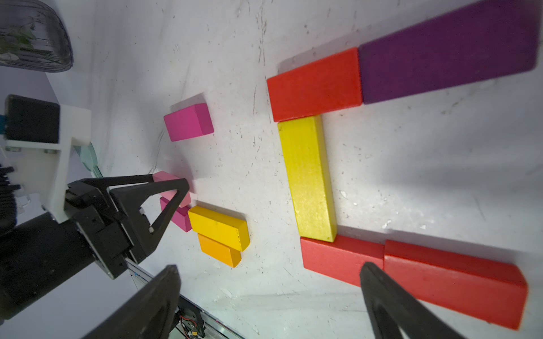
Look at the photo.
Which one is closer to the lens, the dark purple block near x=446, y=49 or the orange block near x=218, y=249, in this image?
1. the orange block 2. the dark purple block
2. the dark purple block
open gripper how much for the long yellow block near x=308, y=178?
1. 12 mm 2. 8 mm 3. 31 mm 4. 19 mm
3. 31 mm
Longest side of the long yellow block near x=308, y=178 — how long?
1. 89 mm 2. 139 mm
1. 89 mm
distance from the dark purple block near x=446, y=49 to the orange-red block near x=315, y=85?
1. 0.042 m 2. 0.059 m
2. 0.059 m
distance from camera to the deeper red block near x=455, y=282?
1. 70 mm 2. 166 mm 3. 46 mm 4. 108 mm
4. 108 mm
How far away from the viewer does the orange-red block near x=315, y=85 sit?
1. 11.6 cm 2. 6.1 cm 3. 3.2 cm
1. 11.6 cm
